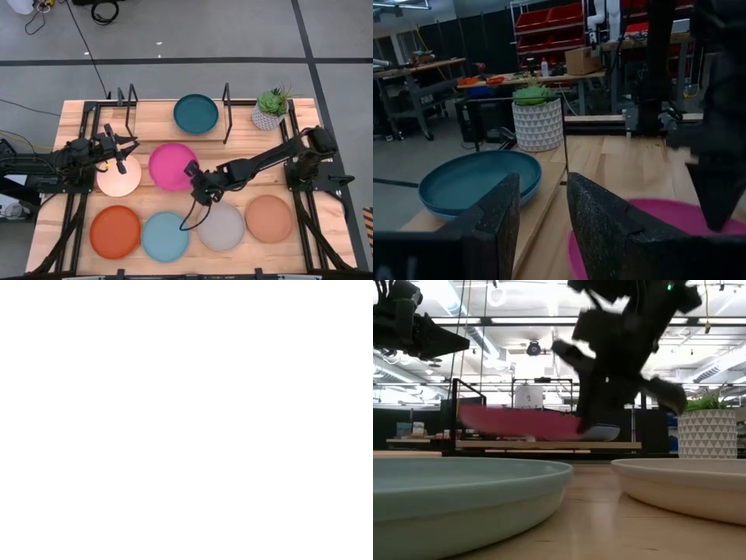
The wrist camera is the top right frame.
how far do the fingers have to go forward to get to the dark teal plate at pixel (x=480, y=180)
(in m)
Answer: 0.305
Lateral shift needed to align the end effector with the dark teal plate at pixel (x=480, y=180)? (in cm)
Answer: 9.1 to the left
